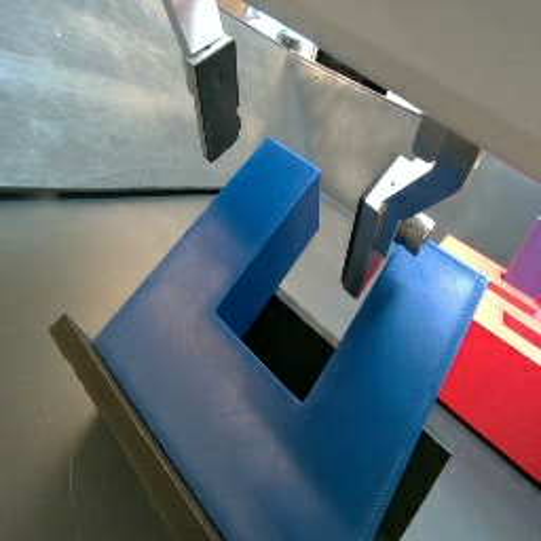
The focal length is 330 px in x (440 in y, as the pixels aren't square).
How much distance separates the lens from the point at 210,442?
99 millimetres

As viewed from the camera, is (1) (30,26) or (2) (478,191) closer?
(1) (30,26)

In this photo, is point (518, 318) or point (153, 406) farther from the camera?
point (518, 318)

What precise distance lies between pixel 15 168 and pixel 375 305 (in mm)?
243

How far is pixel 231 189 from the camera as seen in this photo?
0.468 feet

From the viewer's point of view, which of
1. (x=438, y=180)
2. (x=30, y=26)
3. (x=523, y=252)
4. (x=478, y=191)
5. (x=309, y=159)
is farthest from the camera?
(x=309, y=159)

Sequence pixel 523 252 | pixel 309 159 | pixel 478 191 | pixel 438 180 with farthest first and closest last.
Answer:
pixel 309 159 → pixel 478 191 → pixel 523 252 → pixel 438 180

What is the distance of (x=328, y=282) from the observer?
320mm

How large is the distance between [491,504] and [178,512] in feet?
0.611

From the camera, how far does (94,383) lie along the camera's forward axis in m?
0.100

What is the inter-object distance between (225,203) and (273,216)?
0.85 inches

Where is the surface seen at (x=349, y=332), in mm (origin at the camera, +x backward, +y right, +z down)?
(-109, 28, 16)

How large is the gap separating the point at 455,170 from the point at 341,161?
50.3 cm

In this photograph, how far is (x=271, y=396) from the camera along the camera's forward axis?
102 mm

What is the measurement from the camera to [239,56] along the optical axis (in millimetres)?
474

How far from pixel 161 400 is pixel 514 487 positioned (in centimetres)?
21.9

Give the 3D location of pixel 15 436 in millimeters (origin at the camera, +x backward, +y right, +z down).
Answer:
(-119, -90, 45)

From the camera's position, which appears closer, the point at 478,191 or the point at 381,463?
the point at 381,463

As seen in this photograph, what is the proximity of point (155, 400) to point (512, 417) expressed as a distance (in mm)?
224

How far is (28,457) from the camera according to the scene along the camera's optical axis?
0.377 feet

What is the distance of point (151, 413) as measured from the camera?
105 millimetres

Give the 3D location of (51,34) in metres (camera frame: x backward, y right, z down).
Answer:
(-0.262, -0.171, -0.142)

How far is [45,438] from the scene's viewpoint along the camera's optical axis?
0.122 m
